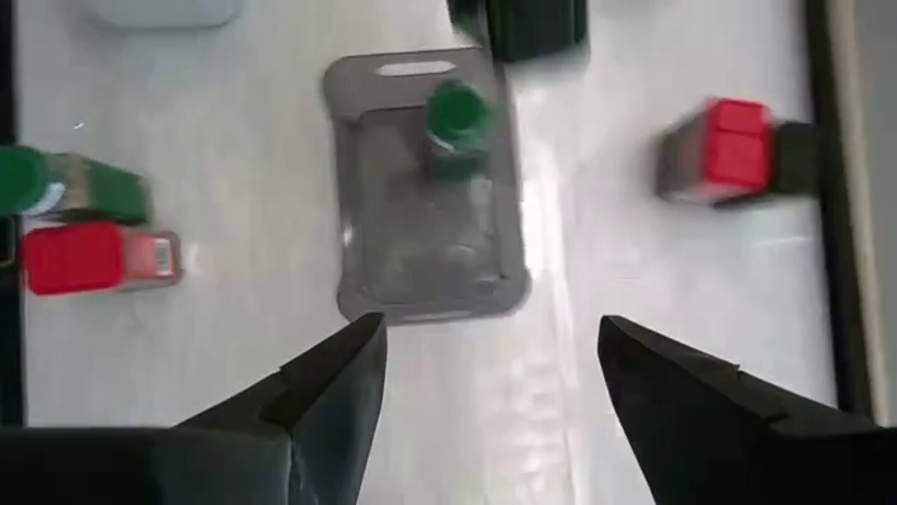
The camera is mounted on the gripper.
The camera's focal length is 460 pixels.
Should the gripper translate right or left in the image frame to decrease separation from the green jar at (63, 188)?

Left.

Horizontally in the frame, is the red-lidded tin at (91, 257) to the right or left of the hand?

Left.

